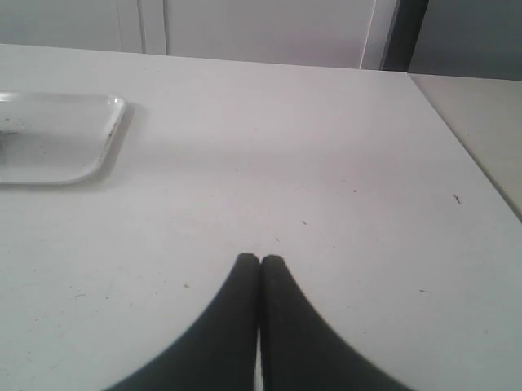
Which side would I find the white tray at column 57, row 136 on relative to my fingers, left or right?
Confirmed: left.

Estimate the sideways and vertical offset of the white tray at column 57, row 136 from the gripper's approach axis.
The gripper should go 22.3 centimetres to the left and 4.4 centimetres down.

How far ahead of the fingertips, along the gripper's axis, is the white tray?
Still 34.3 centimetres.

